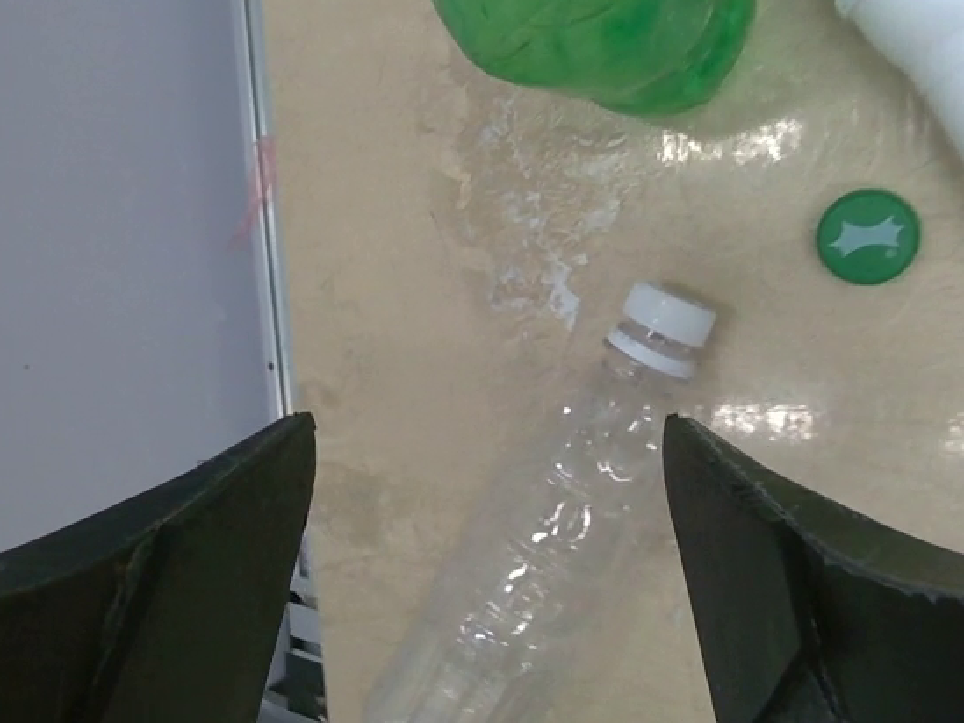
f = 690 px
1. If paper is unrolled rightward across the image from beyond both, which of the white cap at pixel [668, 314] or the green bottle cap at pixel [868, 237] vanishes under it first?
The white cap
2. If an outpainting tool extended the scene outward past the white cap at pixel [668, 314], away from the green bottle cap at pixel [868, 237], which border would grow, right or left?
Left
